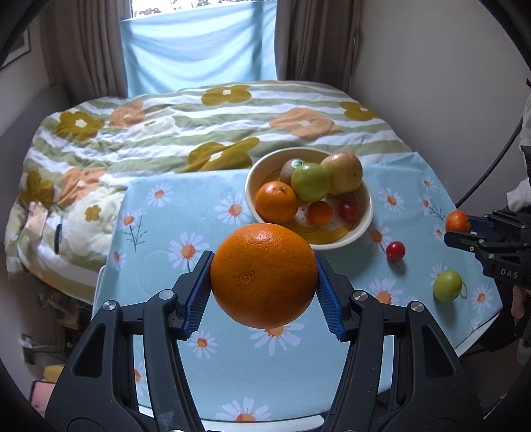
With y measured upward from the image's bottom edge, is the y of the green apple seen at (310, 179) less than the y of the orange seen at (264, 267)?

no

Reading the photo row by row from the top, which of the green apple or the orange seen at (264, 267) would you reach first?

the green apple

